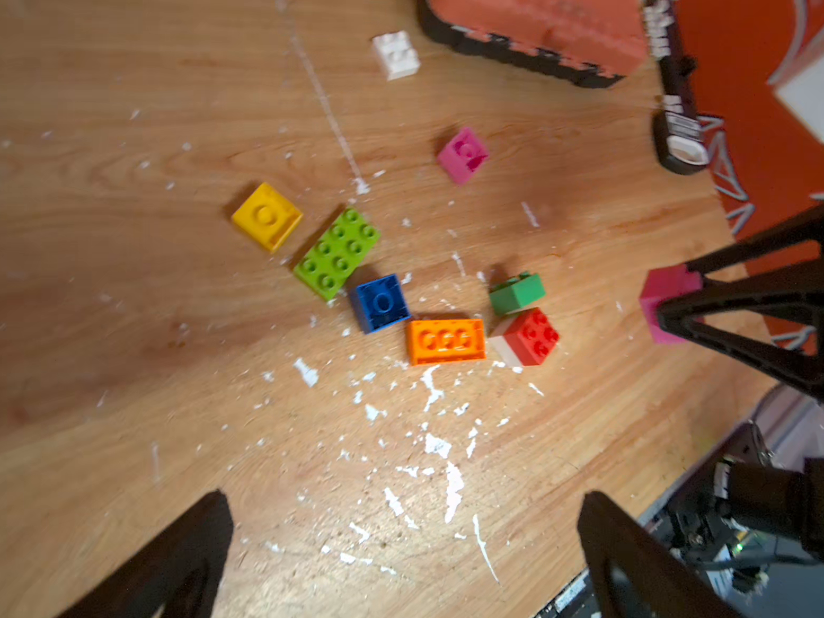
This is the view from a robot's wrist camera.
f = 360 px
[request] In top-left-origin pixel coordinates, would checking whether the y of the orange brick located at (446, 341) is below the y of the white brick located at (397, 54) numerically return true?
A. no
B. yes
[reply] A. no
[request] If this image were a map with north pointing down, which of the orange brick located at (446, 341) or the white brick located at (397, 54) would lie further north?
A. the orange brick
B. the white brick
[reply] A. the orange brick
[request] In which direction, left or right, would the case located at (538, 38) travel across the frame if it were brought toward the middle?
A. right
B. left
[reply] B. left
